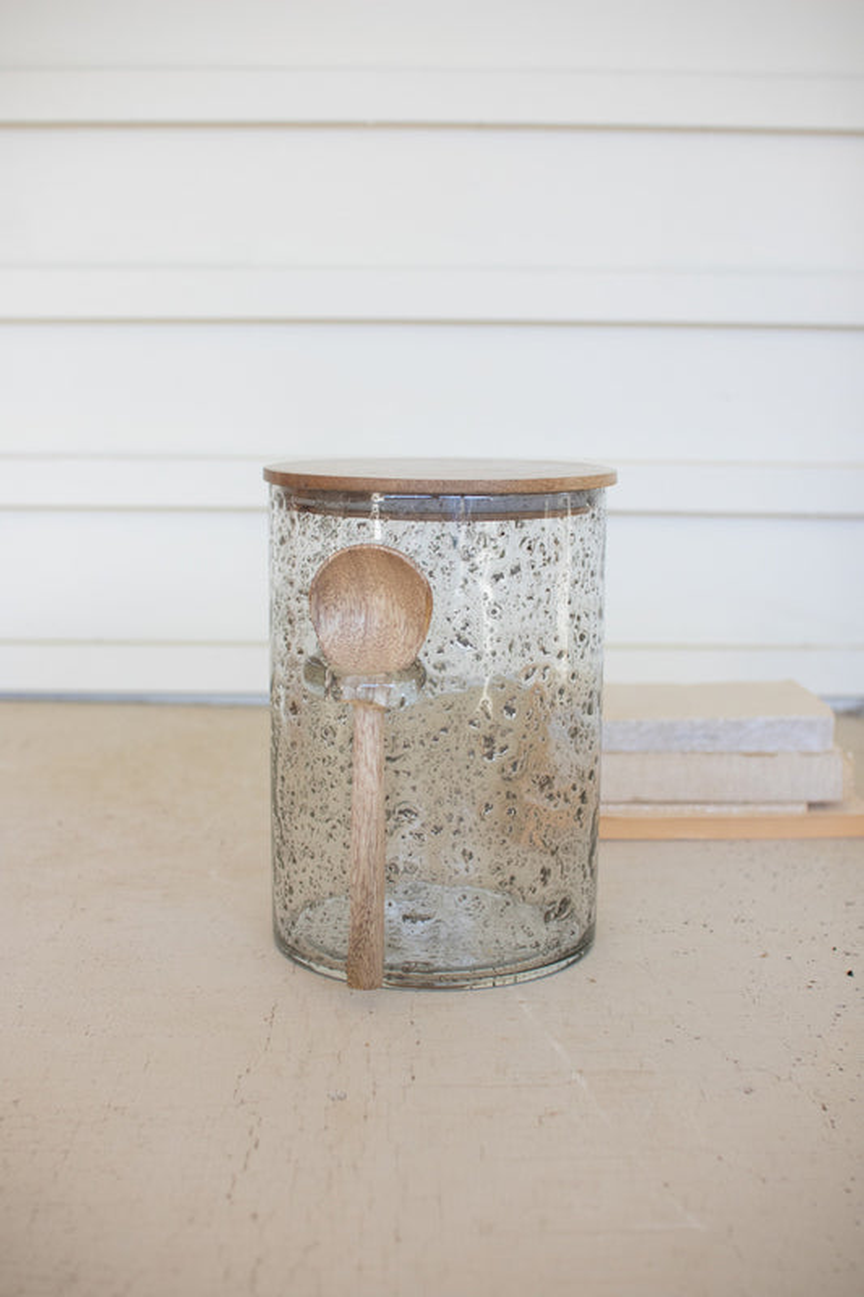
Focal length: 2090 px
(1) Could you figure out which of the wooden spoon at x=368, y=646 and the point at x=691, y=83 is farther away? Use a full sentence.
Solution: Of the wooden spoon at x=368, y=646 and the point at x=691, y=83, the more remote from the camera is the point at x=691, y=83.
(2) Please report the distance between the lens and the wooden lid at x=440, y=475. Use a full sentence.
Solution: The depth of the wooden lid at x=440, y=475 is 86 cm.
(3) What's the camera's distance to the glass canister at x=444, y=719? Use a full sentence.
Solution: The distance from the camera to the glass canister at x=444, y=719 is 89 cm.
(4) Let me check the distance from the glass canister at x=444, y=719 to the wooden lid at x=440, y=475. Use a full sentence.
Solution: The 3D distance between the glass canister at x=444, y=719 and the wooden lid at x=440, y=475 comes to 11 cm.
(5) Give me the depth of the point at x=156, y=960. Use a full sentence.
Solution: From the viewpoint of this photo, the point at x=156, y=960 is 92 cm away.
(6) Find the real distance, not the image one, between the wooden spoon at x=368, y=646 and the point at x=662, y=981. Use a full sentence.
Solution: A straight line from the wooden spoon at x=368, y=646 to the point at x=662, y=981 would be 19 cm long.
